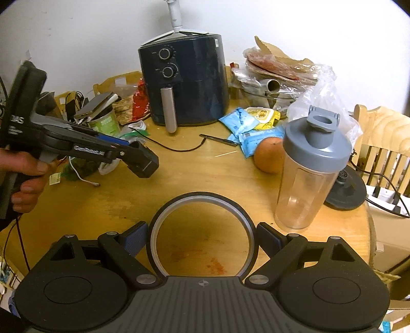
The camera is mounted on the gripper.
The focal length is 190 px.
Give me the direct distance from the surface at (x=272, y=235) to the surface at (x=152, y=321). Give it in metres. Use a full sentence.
The Euclidean distance from the surface at (x=272, y=235) to the surface at (x=152, y=321) measures 0.091 metres.
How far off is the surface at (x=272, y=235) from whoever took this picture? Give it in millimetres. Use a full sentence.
The depth of the surface at (x=272, y=235) is 112 millimetres.
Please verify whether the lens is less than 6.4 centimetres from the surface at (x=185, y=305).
yes
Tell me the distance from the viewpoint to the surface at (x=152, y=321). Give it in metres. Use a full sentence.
The surface at (x=152, y=321) appears at a camera distance of 0.040 metres.
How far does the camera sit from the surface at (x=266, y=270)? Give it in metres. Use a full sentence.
Seen from the camera, the surface at (x=266, y=270) lies at a depth of 0.064 metres.
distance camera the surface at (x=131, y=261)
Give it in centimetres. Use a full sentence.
In this image, the depth of the surface at (x=131, y=261) is roughly 6.9 centimetres.
